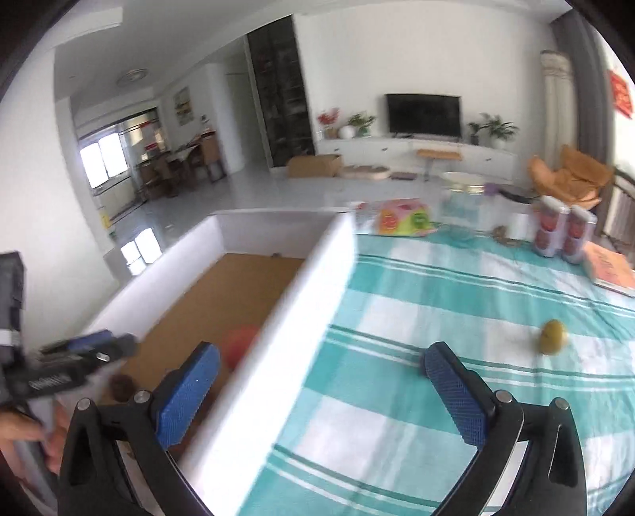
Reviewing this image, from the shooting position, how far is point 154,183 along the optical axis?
145.92 inches

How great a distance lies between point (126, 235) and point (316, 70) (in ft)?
10.953

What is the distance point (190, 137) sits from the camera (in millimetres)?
3705

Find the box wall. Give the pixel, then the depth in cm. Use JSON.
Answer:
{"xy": [302, 302], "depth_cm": 24.6}

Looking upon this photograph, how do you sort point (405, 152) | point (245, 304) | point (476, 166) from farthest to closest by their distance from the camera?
point (405, 152) > point (476, 166) > point (245, 304)

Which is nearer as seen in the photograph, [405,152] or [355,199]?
[355,199]

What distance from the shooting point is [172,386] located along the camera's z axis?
0.227 feet

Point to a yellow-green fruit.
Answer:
(553, 336)

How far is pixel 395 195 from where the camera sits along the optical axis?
79.72 inches

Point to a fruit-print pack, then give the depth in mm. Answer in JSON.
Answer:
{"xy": [401, 218], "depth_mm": 469}

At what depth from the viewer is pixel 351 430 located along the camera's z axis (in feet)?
0.676

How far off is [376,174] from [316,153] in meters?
0.935

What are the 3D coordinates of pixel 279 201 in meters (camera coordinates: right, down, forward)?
(-0.412, -0.709, 2.330)

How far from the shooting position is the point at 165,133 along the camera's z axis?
386.6 centimetres

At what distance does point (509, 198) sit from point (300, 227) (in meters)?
0.417

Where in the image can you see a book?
(611, 270)

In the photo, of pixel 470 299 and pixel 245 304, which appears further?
pixel 245 304

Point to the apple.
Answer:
(240, 345)

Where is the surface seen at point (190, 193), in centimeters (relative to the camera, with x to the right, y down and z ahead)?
(-216.1, -130.9, 345.8)

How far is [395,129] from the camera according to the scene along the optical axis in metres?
2.364

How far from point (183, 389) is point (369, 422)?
7.90 inches

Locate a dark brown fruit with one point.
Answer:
(121, 387)

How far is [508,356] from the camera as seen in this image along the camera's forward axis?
0.744ft
